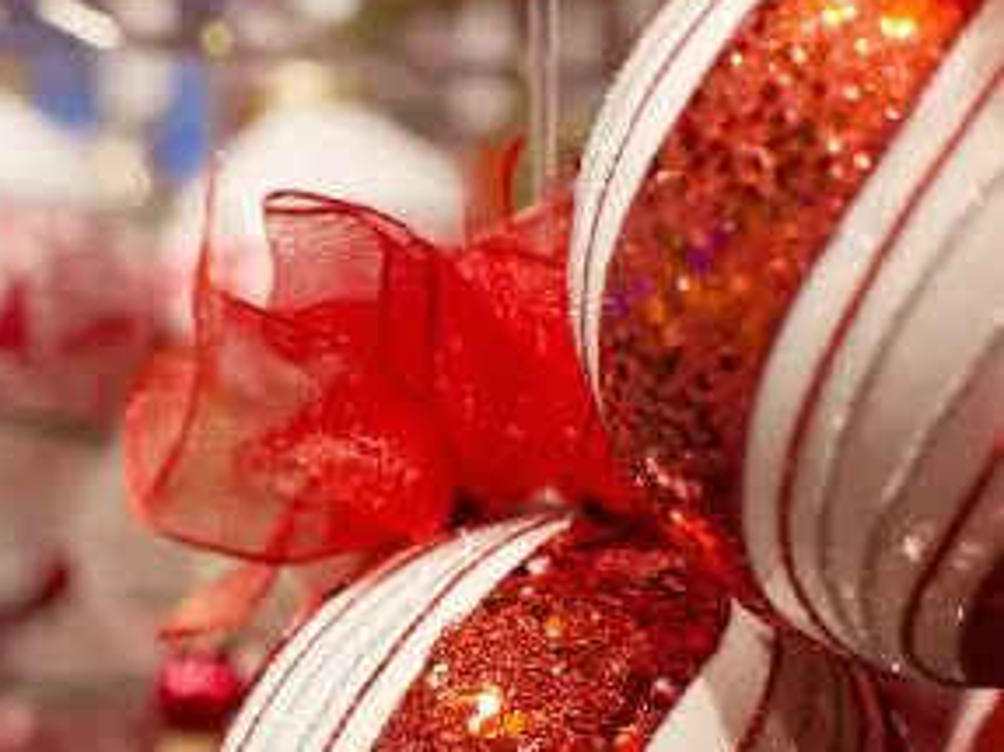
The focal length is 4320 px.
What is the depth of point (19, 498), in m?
0.962
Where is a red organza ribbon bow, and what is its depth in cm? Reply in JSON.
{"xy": [369, 393], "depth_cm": 61.1}
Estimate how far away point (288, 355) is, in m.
0.620
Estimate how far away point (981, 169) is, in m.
0.477
